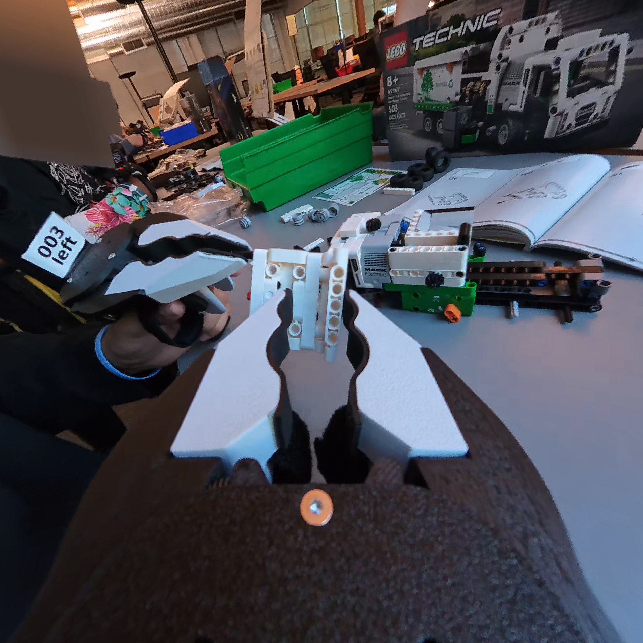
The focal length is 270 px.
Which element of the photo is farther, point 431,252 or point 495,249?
point 495,249

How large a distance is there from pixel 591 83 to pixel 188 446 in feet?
1.843

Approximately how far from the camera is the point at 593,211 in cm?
26.1

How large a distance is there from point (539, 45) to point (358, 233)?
1.244 feet

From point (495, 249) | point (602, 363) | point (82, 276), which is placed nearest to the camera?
point (602, 363)

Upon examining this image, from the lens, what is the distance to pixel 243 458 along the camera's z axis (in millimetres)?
60

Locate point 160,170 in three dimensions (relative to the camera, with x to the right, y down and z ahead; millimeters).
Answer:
(-825, -775, 1386)

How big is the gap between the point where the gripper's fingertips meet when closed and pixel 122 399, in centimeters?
29.0

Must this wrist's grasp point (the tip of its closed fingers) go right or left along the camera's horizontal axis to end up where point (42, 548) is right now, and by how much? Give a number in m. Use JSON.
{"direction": "left", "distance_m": 0.195}

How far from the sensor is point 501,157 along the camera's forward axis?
0.435 meters

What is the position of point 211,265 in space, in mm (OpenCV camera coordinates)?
(-64, -32, 156)

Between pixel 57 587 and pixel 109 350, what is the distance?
0.876 feet

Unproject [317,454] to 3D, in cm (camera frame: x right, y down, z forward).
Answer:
(-0.3, 8.7, 17.6)

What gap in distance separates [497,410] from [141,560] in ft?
0.612

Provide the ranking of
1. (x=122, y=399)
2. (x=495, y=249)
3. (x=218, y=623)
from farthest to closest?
(x=122, y=399) > (x=495, y=249) > (x=218, y=623)

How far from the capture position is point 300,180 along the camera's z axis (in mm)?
535

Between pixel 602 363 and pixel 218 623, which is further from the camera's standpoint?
pixel 602 363

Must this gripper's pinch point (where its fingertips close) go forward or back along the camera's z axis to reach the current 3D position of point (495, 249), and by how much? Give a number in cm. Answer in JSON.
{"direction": "forward", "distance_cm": 12.4}

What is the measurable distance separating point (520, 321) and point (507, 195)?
18.7 cm

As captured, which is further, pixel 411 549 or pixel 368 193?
pixel 368 193

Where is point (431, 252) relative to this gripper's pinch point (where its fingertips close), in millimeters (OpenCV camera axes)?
(80, -35, 43)

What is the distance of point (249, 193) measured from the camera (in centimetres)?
50.6

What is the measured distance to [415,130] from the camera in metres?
0.494

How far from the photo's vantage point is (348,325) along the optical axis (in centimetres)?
13.1

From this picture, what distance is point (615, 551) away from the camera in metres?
0.115

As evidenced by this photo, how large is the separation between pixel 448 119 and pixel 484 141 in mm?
71

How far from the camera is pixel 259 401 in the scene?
7.5cm
